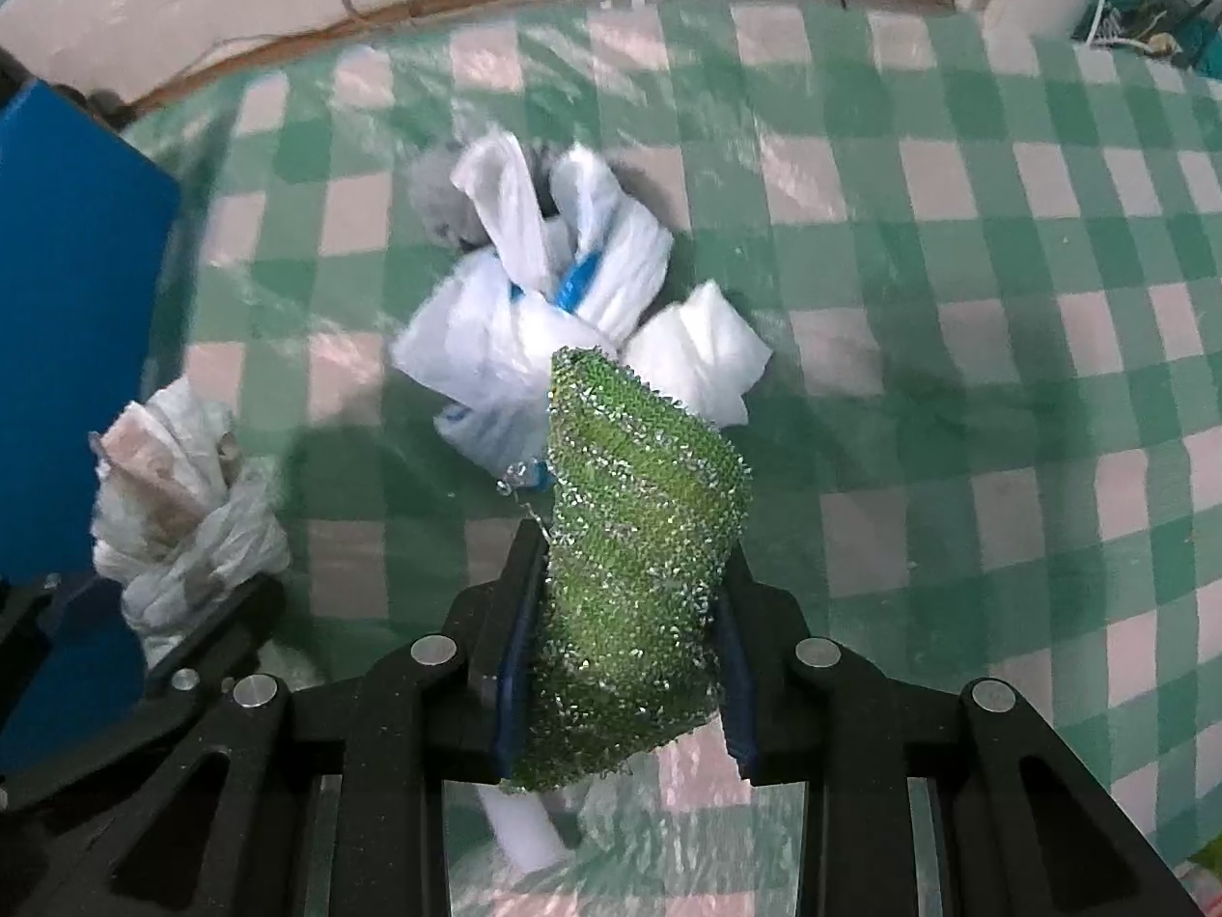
Do you know how wide the glittery green scrubber cloth is? Answer: ~2.8 cm
Looking at this photo, is the glittery green scrubber cloth or the white plastic bag at x=185, y=522 farther from where the picture was taken? Answer: The white plastic bag
